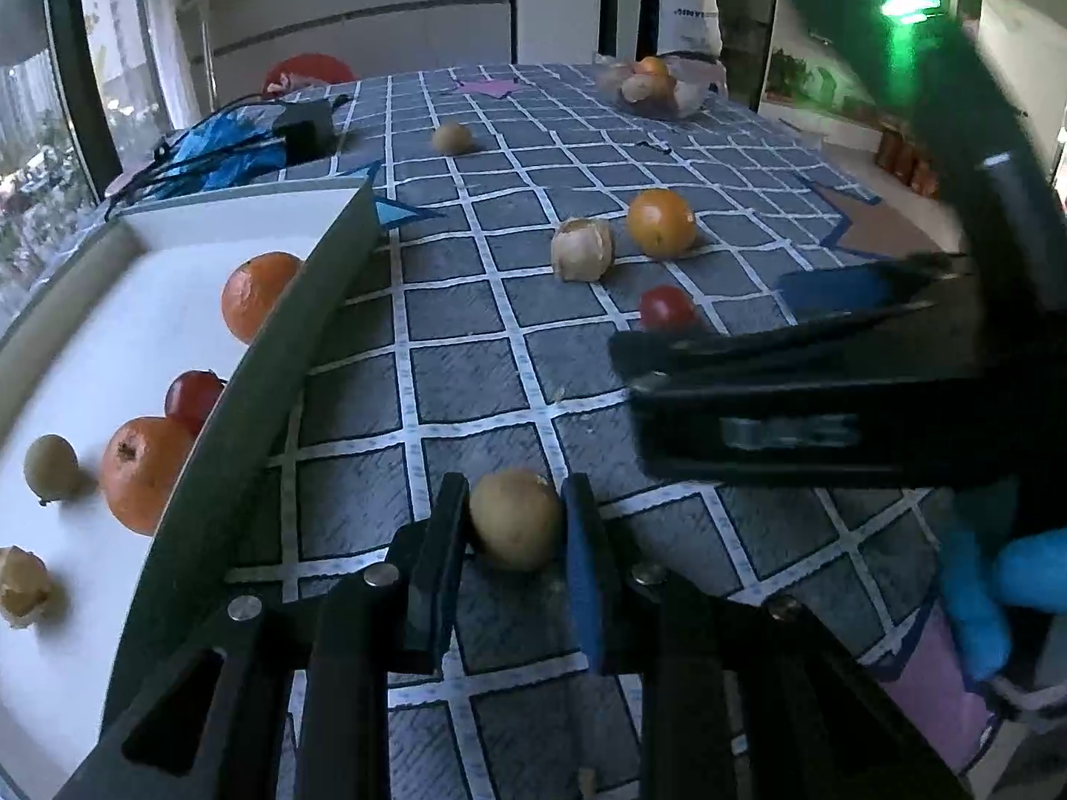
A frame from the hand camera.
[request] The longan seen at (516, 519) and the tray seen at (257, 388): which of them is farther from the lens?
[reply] The tray
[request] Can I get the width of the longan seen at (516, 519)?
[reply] 0.9 inches
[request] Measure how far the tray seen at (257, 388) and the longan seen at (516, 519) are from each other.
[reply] 3.4 inches
